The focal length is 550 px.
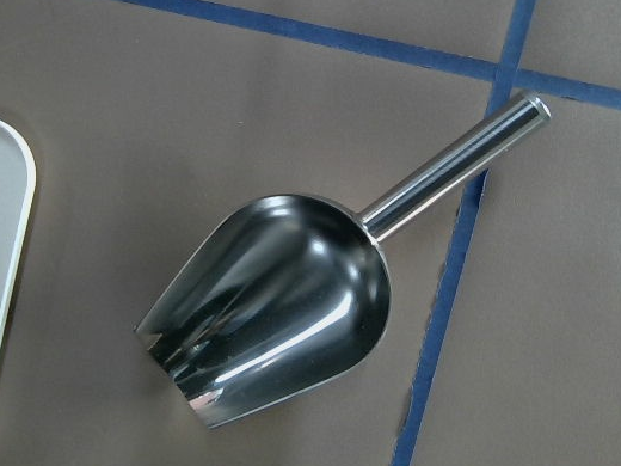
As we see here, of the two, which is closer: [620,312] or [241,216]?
[241,216]

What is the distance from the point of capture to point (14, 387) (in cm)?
33.1

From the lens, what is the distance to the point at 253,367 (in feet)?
0.978

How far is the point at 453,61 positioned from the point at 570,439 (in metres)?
0.217

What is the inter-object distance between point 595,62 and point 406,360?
189mm

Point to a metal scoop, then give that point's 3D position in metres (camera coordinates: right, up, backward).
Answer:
(270, 310), at (-0.021, -0.040, -0.291)

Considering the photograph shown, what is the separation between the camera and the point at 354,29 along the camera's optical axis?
0.985 feet

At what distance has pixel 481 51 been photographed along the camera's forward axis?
0.976ft

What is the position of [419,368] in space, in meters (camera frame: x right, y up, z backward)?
(0.061, -0.076, -0.316)

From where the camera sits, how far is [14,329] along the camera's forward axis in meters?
0.327

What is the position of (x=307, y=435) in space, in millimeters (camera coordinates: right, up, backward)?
(-2, -117, -323)

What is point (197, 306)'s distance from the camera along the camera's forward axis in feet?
0.972

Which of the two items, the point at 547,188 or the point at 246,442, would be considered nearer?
the point at 547,188

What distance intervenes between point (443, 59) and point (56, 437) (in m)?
0.316

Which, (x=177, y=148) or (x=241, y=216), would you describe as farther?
(x=177, y=148)

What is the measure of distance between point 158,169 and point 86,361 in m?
0.123

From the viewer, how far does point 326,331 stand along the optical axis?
0.286 meters

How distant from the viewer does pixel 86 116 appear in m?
0.313
